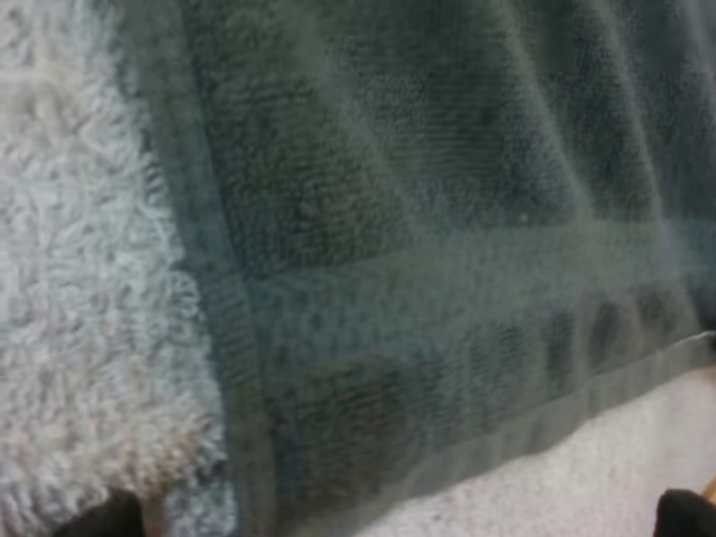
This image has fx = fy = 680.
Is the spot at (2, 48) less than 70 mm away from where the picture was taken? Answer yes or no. no
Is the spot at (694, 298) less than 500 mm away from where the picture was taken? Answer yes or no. yes
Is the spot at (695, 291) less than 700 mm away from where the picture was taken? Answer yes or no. yes
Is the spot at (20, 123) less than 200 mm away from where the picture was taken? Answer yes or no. yes
